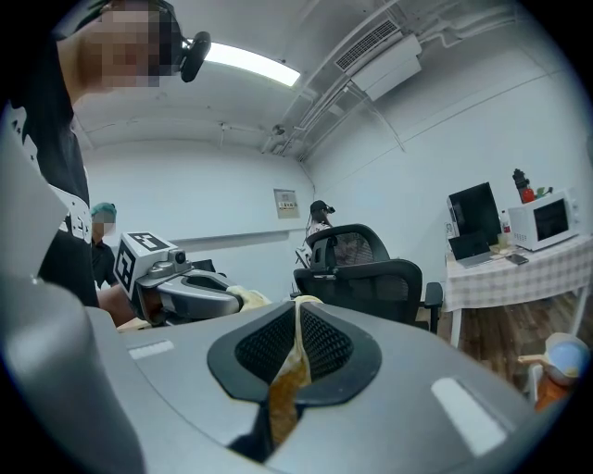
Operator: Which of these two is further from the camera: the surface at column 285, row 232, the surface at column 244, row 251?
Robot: The surface at column 285, row 232.
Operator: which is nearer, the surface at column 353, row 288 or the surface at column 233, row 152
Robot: The surface at column 353, row 288.
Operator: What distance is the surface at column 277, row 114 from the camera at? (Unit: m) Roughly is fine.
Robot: Approximately 1.9 m.
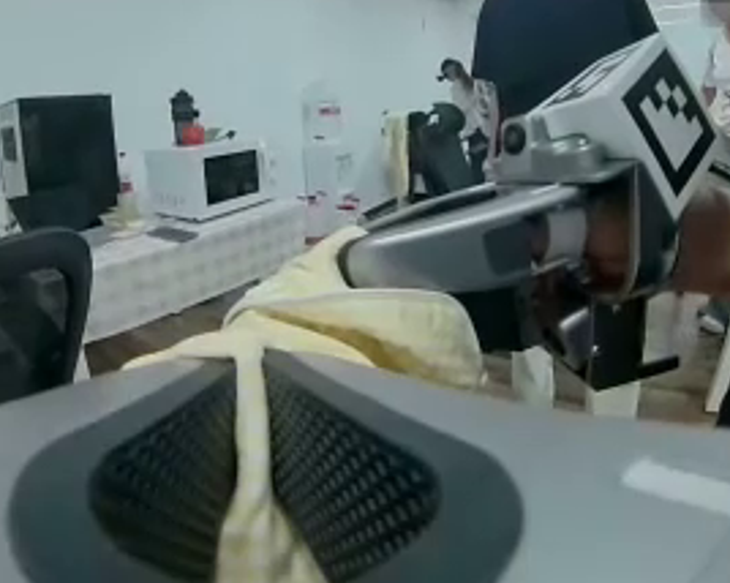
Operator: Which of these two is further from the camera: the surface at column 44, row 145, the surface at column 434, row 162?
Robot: The surface at column 434, row 162.
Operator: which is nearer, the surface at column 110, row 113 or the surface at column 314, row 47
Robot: The surface at column 110, row 113.
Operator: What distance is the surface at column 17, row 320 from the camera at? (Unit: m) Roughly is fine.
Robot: Approximately 0.3 m.
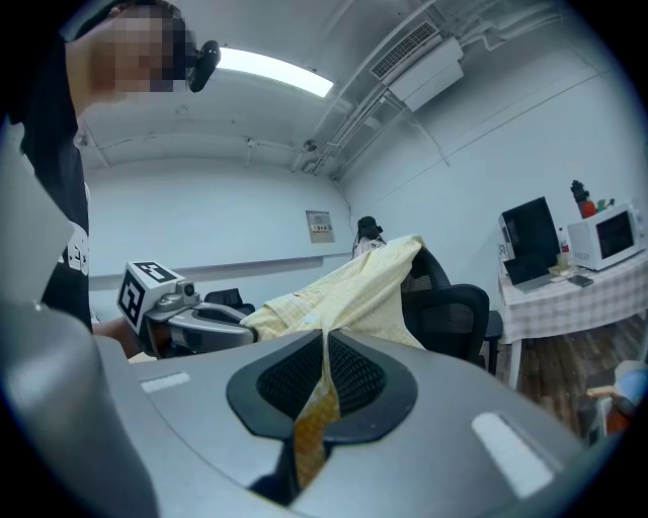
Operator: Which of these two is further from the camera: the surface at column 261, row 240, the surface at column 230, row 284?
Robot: The surface at column 261, row 240.
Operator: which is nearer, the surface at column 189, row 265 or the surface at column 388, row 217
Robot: The surface at column 189, row 265.
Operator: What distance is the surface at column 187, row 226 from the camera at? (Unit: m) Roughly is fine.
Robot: Approximately 1.5 m.
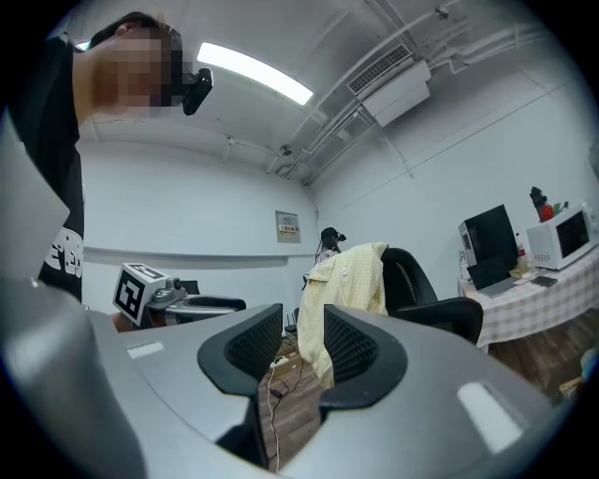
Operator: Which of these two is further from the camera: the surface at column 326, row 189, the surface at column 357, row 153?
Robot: The surface at column 326, row 189.
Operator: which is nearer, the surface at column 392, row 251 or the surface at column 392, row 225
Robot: The surface at column 392, row 251.
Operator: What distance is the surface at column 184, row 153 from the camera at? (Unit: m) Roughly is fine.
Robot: Approximately 1.6 m.
